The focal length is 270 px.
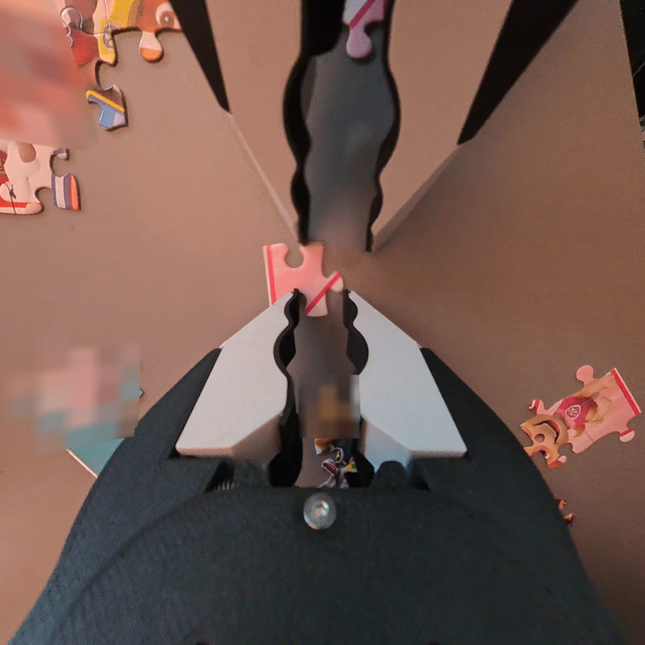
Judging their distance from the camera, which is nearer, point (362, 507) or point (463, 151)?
point (362, 507)

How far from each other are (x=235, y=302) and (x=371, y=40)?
0.147 m

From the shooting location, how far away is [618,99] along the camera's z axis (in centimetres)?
13.7

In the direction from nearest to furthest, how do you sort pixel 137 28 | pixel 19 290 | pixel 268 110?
1. pixel 268 110
2. pixel 137 28
3. pixel 19 290

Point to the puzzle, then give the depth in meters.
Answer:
(104, 38), 0.129 meters

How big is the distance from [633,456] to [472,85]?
0.250m

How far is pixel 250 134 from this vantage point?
0.305ft

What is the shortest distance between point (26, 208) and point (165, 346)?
0.099 metres

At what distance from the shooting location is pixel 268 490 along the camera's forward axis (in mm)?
52

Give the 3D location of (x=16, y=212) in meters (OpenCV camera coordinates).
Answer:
(-0.161, -0.058, 0.143)

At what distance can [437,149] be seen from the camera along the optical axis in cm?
8.4

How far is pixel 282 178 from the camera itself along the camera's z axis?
10.5 centimetres

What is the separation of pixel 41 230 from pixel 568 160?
0.284 m

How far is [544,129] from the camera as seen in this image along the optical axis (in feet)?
0.459

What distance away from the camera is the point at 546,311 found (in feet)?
0.523

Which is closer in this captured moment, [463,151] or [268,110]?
[268,110]

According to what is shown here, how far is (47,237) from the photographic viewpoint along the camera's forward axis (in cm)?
14.7

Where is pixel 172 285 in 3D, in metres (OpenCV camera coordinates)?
(-0.085, -0.021, 0.153)
